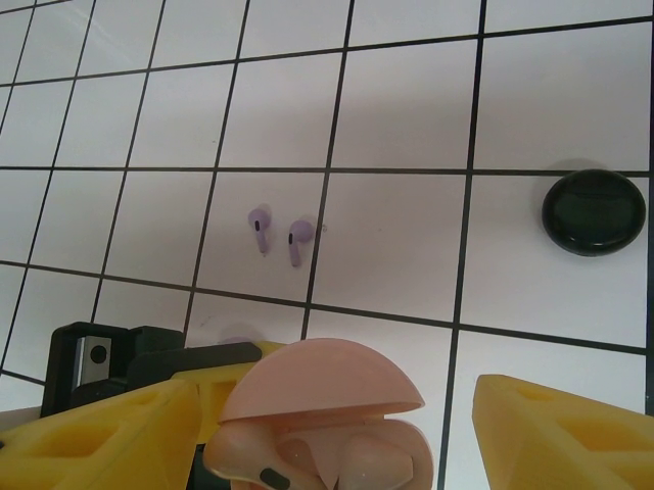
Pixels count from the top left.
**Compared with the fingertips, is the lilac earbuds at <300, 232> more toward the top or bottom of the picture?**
top

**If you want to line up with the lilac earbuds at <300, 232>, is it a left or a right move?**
left

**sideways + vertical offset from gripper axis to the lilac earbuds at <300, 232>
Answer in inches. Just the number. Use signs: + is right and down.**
[-0.8, 1.8]

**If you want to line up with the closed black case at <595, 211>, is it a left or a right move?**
right

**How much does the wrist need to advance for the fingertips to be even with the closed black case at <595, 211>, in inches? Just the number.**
5.4

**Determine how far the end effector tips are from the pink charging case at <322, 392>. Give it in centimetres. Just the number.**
0.6

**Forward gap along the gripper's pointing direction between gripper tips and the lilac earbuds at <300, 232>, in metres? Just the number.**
0.196

